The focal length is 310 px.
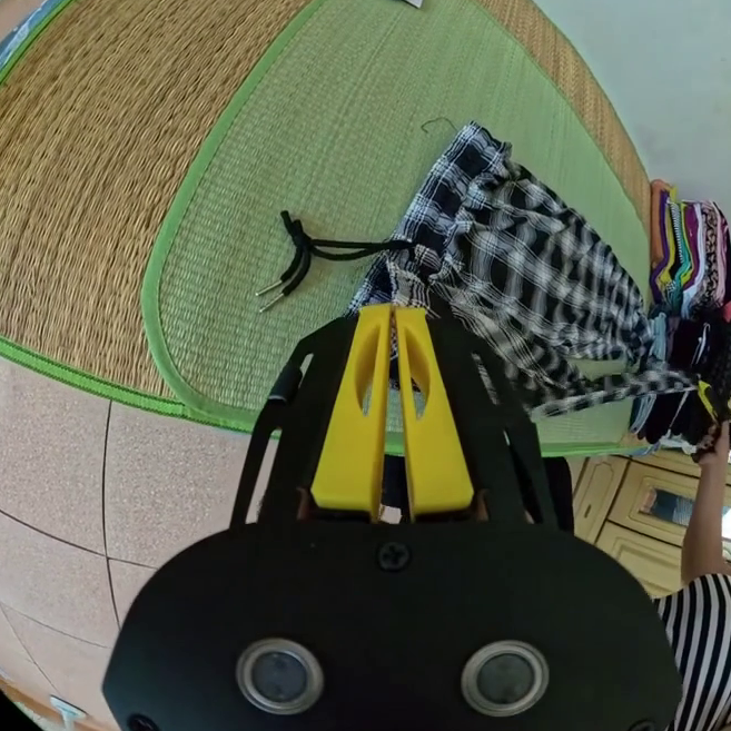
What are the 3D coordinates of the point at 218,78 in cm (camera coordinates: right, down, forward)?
(-11.8, -20.5, 15.4)

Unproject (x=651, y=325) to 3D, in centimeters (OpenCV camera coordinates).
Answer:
(78.2, -8.0, 62.6)

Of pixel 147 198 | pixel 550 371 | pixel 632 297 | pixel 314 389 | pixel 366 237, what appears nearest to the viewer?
pixel 314 389

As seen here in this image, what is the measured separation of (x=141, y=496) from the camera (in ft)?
1.92

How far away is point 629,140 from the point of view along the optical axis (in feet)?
1.62

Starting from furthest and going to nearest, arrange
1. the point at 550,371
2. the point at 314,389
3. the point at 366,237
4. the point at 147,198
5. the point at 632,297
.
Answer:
the point at 632,297, the point at 550,371, the point at 366,237, the point at 147,198, the point at 314,389

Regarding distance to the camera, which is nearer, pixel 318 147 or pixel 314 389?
pixel 314 389

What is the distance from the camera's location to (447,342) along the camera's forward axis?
101 millimetres

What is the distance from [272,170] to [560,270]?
38.0 centimetres

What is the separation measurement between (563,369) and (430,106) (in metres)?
0.39

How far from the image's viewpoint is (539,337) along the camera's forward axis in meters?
0.36

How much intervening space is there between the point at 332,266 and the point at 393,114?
0.517ft

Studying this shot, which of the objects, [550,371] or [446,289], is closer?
[446,289]

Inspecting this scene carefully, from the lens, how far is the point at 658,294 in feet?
2.11

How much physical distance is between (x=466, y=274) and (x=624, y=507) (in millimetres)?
1644

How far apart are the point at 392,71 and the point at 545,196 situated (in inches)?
9.50

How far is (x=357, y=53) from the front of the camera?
191mm

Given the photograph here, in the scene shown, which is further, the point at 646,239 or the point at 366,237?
the point at 646,239

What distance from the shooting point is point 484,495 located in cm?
6.4

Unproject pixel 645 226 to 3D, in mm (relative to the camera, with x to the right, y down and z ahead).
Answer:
(788, -365, 590)

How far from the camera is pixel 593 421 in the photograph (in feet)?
1.61

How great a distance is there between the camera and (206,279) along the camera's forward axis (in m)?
0.18

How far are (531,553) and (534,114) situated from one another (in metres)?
0.51
